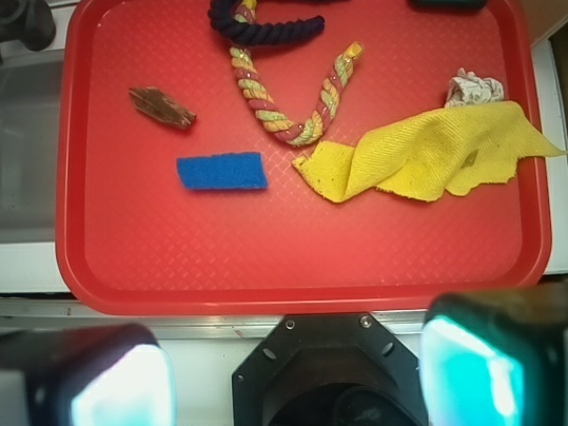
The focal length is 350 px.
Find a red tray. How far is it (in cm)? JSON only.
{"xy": [295, 270], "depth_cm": 28.6}
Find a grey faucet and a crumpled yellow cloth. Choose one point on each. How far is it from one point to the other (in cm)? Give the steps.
Grey faucet: at (13, 18), depth ≈ 26.8 cm
Crumpled yellow cloth: at (429, 153), depth ≈ 28.1 cm
Gap across the image ≈ 37.4 cm
Depth gap = 28.1 − 26.8 = 1.3 cm
Total distance = √(gap across the image² + depth gap²) = √(37.4² + 1.3²) = 37.4 cm
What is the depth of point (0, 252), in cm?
29.4
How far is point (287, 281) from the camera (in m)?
0.285
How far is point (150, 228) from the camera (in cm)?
28.8
